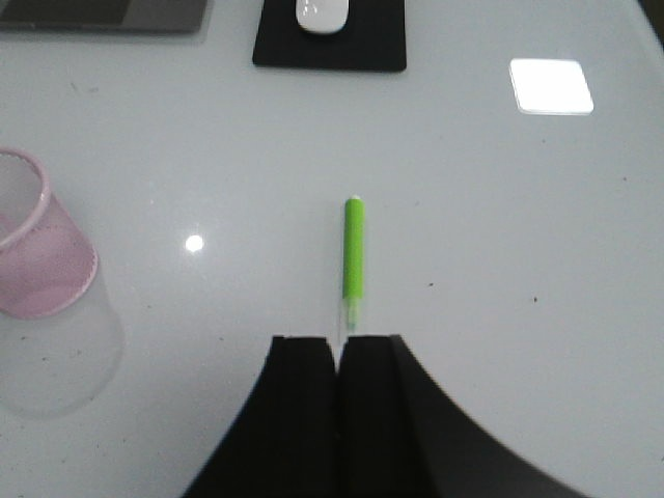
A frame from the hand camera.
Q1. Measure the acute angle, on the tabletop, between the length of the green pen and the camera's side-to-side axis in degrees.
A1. about 89°

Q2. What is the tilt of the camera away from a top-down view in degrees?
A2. about 30°

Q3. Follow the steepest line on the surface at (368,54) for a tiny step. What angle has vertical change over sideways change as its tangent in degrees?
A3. about 1°

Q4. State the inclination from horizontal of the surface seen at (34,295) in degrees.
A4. about 90°

